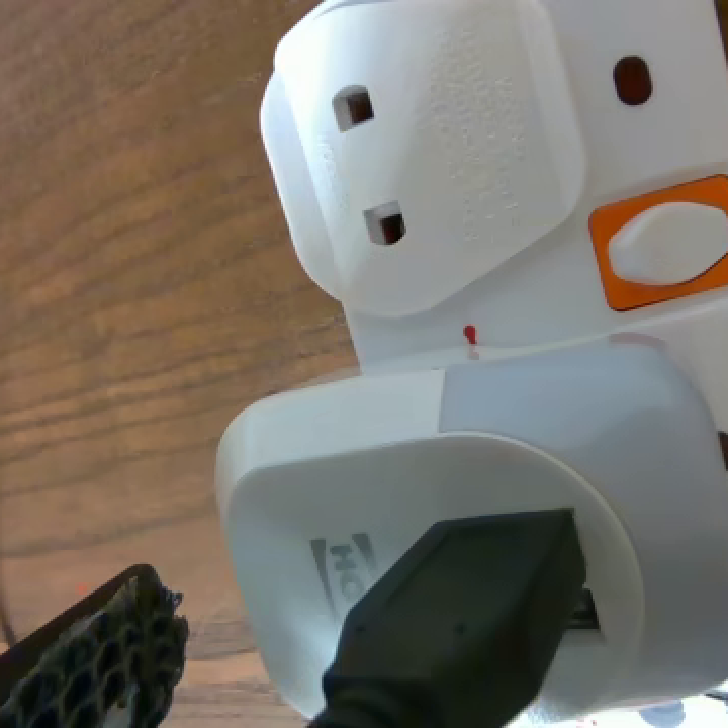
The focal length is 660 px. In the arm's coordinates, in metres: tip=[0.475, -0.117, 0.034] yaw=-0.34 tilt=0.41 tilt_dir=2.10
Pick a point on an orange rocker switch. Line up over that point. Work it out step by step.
Orange rocker switch: at (670, 245)
Where the gripper would land: (493, 495)
Error right in the image ≈ 0.031 m
Error up in the image ≈ 0.051 m
Image right, in the arm's axes = (cos(yaw), sin(yaw)) = (cos(-0.34), sin(-0.34)) = (0.943, -0.333)
Image up, in the arm's axes = (-sin(yaw), cos(yaw)) = (0.333, 0.943)
Move = error right × image right + error up × image up = 0.031 × (0.943, -0.333) + 0.051 × (0.333, 0.943) = (0.046, 0.038) m
New position = tip + move = (0.475, -0.117) + (0.046, 0.038) = (0.521, -0.079) m
Length of the move = √(0.046² + 0.038²) = 0.060 m
Lined up before moving (within 0.02 m)? 0.060 ≥ 0.02, so no
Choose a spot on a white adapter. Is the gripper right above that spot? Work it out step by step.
White adapter: at (504, 144)
Where the gripper would land: (493, 495)
Error right in the image ≈ 0.008 m
Error up in the image ≈ 0.065 m
Image right, in the arm's axes = (cos(yaw), sin(yaw)) = (cos(-0.34), sin(-0.34)) = (0.943, -0.333)
Image up, in the arm's axes = (-sin(yaw), cos(yaw)) = (0.333, 0.943)
Move = error right × image right + error up × image up = 0.008 × (0.943, -0.333) + 0.065 × (0.333, 0.943) = (0.029, 0.059) m
New position = tip + move = (0.475, -0.117) + (0.029, 0.059) = (0.504, -0.058) m
Length of the move = √(0.029² + 0.059²) = 0.066 m
Lined up (within 0.02 m)? 0.066 ≥ 0.02, so no
